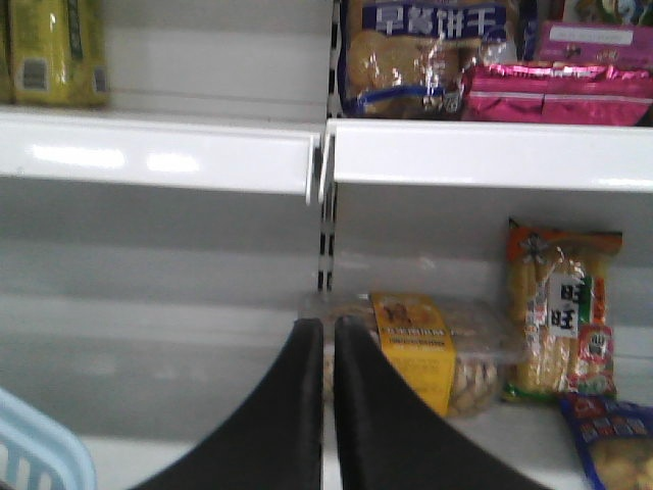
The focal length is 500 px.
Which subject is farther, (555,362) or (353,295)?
(353,295)

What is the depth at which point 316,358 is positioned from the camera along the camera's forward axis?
0.095 metres

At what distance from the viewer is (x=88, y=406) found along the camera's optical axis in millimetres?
538

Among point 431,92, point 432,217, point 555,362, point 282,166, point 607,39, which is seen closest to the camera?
point 282,166

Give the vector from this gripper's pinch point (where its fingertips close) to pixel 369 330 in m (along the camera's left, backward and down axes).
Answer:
(-0.047, -0.413, 0.078)

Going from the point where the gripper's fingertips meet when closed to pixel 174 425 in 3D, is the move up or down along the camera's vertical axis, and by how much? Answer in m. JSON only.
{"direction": "down", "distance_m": 0.169}

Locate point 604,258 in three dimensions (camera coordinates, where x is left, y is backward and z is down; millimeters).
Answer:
(-325, -590, 35)

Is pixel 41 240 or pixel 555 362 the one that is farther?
pixel 41 240

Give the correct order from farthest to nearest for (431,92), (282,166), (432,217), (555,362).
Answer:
1. (432,217)
2. (555,362)
3. (431,92)
4. (282,166)

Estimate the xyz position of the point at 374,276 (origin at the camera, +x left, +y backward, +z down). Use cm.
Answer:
(-6.5, -65.5, 6.2)

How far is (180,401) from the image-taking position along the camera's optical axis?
554 mm

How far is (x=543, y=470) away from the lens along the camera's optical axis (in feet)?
1.537

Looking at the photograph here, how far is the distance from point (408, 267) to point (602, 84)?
35.3 cm

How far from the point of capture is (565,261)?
1.916 feet

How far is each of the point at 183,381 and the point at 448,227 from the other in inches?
14.64

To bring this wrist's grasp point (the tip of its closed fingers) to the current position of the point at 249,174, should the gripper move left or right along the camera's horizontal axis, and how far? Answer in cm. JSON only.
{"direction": "left", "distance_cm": 4.1}

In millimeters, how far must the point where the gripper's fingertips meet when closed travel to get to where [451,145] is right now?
169

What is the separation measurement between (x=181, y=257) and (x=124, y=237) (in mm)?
76

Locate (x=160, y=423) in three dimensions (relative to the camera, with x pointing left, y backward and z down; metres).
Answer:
(0.167, -0.516, 0.198)

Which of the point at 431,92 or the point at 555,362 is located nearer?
the point at 431,92

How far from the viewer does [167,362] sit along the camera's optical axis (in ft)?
2.086

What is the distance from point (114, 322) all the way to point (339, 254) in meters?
0.320

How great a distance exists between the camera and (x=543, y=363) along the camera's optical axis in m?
0.570

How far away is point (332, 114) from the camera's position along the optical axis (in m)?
0.613

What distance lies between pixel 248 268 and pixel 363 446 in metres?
0.603

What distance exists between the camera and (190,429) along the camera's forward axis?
508 mm

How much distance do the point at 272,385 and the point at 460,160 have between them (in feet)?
0.655
